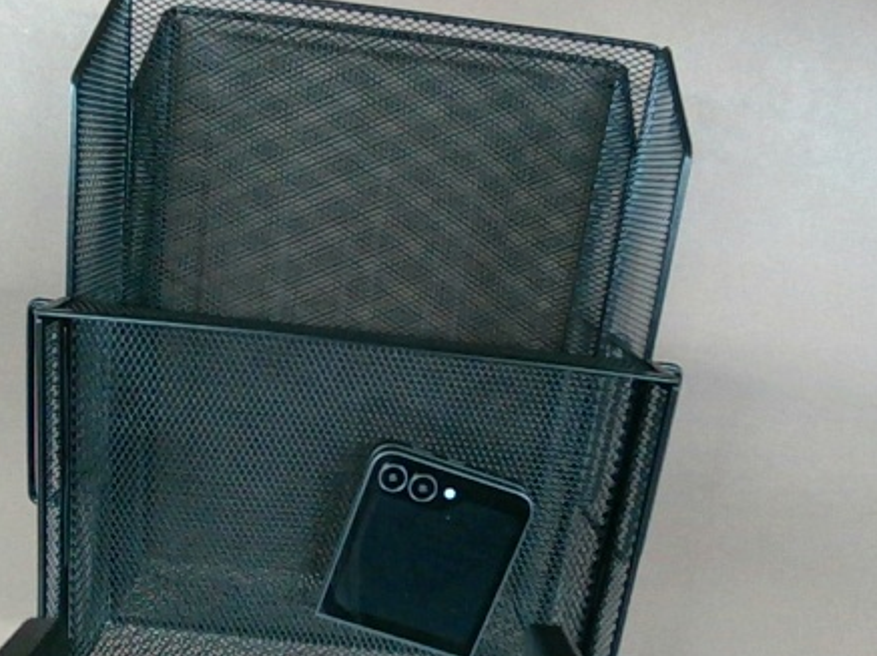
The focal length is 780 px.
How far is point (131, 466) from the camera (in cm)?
43.2
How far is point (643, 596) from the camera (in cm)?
49.1
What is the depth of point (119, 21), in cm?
33.0
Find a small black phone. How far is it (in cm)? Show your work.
Pixel: (432, 538)
Opposite edges: (397, 638), (458, 463)
Size in pixels = √((458 - 397)² + (638 - 463)²) = 185 px
True size ≈ 8.2 cm
Distance = focal length × true size / size in pixels = 780 × 8.2 / 185 = 34.6 cm
